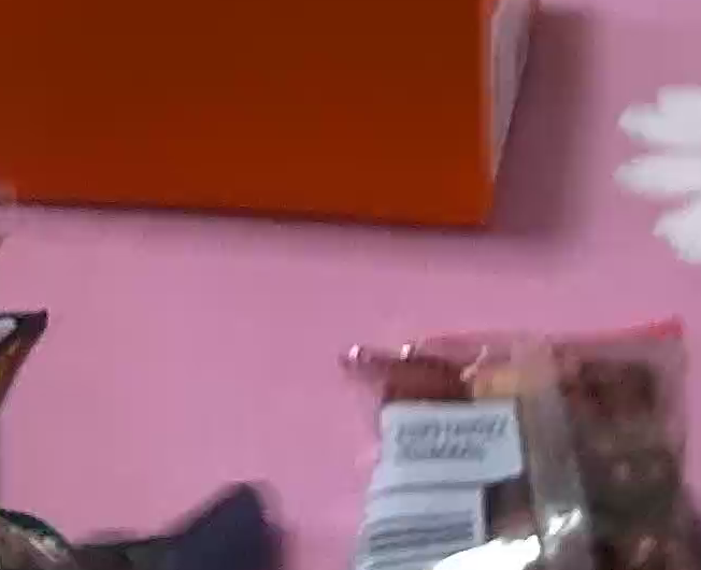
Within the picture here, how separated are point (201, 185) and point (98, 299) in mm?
44

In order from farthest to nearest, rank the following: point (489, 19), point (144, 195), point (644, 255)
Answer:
point (144, 195) > point (644, 255) > point (489, 19)

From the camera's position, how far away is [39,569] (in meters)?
0.086

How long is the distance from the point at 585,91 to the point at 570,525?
0.198 metres

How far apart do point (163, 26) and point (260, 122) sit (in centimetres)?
3.6

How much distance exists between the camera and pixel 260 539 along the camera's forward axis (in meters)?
0.137

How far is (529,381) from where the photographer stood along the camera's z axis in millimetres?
129

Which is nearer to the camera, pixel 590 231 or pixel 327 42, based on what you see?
pixel 327 42

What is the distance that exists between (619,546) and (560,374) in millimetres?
34

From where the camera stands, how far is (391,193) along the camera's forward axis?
0.215 m

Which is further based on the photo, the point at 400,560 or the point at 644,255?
the point at 644,255

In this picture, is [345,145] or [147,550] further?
[345,145]

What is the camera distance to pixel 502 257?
210 mm

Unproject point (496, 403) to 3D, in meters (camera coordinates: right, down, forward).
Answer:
(0.023, 0.019, 0.127)

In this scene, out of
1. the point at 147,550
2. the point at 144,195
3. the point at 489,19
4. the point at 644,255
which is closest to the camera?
the point at 147,550

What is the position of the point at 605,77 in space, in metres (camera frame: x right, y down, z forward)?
(0.091, -0.076, 0.274)

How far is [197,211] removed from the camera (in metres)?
0.241

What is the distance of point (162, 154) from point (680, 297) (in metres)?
0.147

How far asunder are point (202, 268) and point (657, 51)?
19.4cm

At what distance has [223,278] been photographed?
217 millimetres

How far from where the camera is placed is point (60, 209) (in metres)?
0.252

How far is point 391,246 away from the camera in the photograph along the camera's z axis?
0.716 feet

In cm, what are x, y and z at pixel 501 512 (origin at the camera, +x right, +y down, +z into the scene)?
(2.1, 3.3, 11.1)
